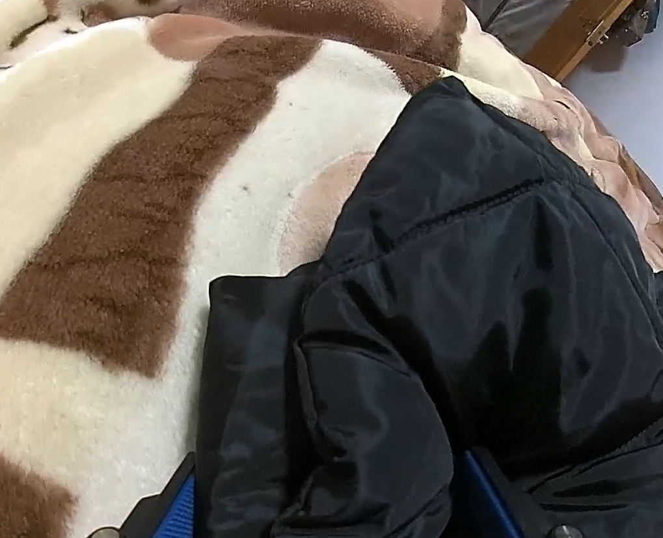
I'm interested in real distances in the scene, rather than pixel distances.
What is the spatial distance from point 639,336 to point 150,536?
15.6cm

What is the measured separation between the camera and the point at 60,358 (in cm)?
10.4

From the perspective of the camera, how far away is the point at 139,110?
19.4cm

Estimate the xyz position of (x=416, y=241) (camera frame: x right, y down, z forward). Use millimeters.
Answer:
(25, -9, 116)

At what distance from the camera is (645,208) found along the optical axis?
607mm

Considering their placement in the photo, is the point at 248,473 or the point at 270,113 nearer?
the point at 248,473

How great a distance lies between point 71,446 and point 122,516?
0.03m

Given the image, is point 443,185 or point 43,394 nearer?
point 43,394

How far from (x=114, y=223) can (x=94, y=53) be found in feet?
0.48

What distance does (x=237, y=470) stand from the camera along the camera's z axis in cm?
9.4

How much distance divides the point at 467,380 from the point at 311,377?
45 millimetres

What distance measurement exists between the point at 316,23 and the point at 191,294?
34.1cm

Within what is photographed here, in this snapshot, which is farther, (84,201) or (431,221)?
(84,201)

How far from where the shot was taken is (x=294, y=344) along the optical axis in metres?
0.12

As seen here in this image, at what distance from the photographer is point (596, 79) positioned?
1873 mm

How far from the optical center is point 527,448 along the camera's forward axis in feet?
0.35

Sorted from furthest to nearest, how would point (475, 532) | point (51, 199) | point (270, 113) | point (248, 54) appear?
point (248, 54), point (270, 113), point (51, 199), point (475, 532)

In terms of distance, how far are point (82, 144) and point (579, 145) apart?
0.66 m

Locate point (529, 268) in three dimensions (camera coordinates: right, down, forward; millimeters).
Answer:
(64, -2, 119)

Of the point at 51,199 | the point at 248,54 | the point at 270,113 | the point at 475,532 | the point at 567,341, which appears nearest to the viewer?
the point at 475,532

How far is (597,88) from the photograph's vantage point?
186.1cm

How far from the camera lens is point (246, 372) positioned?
110 millimetres

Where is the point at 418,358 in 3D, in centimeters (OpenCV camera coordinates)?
(2.4, 2.4, 10.5)
